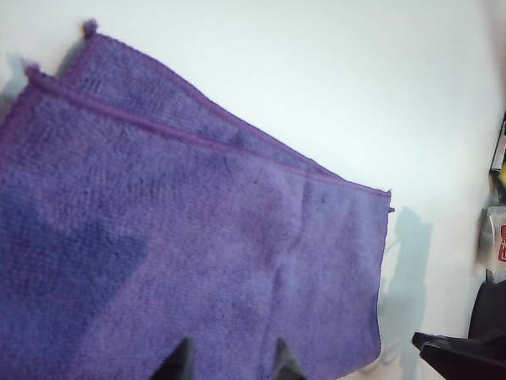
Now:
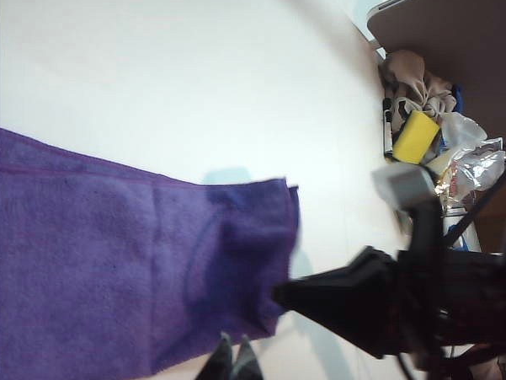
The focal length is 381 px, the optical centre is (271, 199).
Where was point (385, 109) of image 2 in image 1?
[505, 120]
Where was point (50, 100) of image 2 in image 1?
[227, 32]
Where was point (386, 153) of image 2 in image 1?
[492, 171]
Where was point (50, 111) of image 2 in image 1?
[222, 48]
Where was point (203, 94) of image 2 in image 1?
[373, 63]
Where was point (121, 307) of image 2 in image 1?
[237, 332]
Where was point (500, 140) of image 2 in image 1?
out of view
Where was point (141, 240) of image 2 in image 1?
[276, 248]
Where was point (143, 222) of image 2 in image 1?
[285, 226]
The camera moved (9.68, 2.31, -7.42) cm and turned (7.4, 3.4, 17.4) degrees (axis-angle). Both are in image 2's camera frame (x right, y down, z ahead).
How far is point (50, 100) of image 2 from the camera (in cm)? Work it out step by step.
Match in image 1: (227, 32)
Lens distortion: small
Without the rotation = (227, 32) rotated by (-7.4, -3.4, -17.4) degrees = (167, 109)
Disparity in x = 167 − 50 = 117 px
Pixels from centre = 167 − 271 = -104 px
Depth = (focal length × move right − pixels from centre × move ahead) ÷ disparity = (381 × 9.68 − (-104) × (-7.42)) ÷ 117 = (3688.08 − 771.68) ÷ 117 = 2916.4 ÷ 117 = 24.9 cm
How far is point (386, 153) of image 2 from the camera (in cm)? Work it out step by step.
Match in image 1: (492, 171)
Lens distortion: small
Without the rotation = (492, 171) rotated by (-7.4, -3.4, -17.4) degrees = (450, 161)
Disparity in x = 450 − 386 = 64 px
Pixels from centre = 450 − 271 = 179 px
Depth = (focal length × move right − pixels from centre × move ahead) ÷ disparity = (381 × 9.68 − 179 × (-7.42)) ÷ 64 = (3688.08 − (-1328.18)) ÷ 64 = 5016.26 ÷ 64 = 78.4 cm
